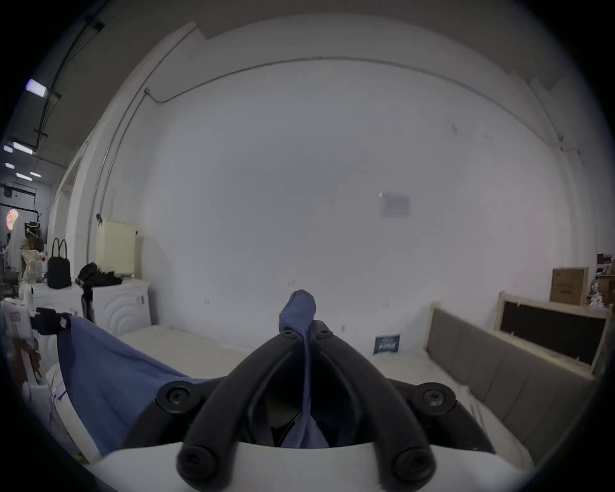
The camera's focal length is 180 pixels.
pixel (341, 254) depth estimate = 1120 millimetres
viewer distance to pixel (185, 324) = 1201 millimetres
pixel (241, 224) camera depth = 1197 millimetres
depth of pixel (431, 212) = 1071 millimetres
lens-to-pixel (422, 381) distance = 612 millimetres
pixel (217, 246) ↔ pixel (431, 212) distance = 1542 millimetres
